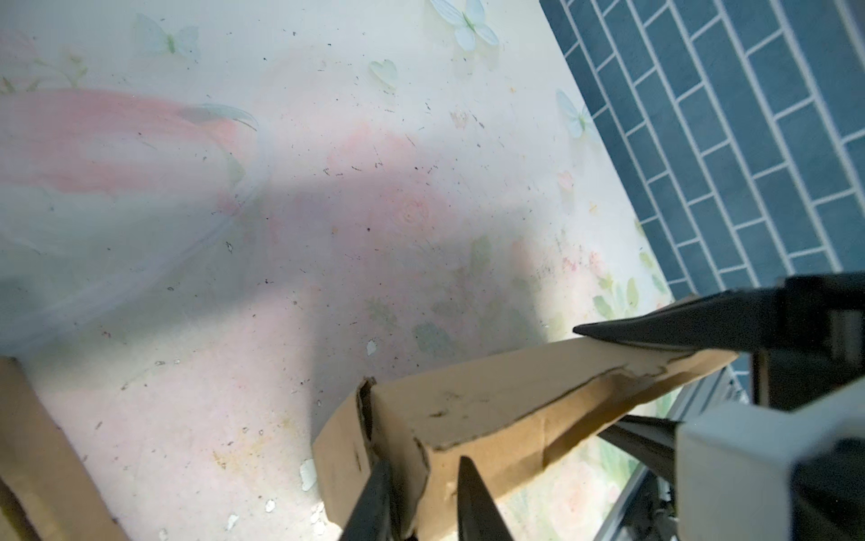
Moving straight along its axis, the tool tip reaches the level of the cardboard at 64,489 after 4cm.
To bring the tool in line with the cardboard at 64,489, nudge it left.
